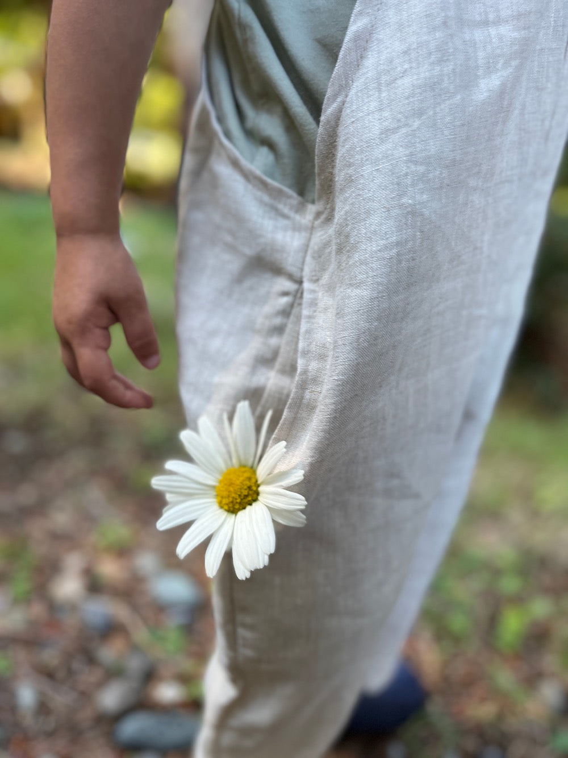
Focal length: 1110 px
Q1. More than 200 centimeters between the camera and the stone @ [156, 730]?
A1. No.

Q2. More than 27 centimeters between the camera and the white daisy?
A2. Yes.

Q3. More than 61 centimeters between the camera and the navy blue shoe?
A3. Yes.

